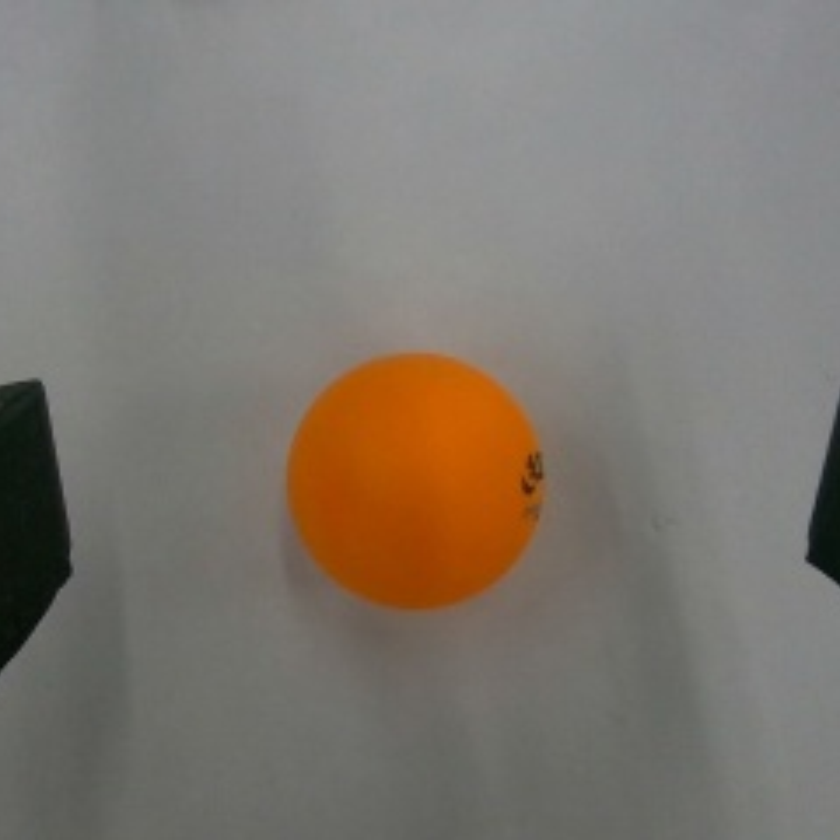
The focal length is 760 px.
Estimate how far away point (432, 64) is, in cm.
15.4
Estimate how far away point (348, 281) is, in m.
0.147
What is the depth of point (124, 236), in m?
0.150
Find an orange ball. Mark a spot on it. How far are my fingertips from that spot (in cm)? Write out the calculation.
Where the fingertips would meet: pixel (444, 464), depth ≈ 11.2 cm
Orange ball: pixel (414, 463), depth ≈ 10.3 cm
Ahead = object depth - fingertip depth = 10.3 - 11.2 = -0.9 cm
Right of the fingertips ≈ -0.5 cm
Down from the fingertips ≈ -0.1 cm
Total distance = sqrt(ahead^2 + right^2 + down^2) = sqrt((-0.9)^2 + (-0.5)^2 + (-0.1)^2) = 1.0 cm
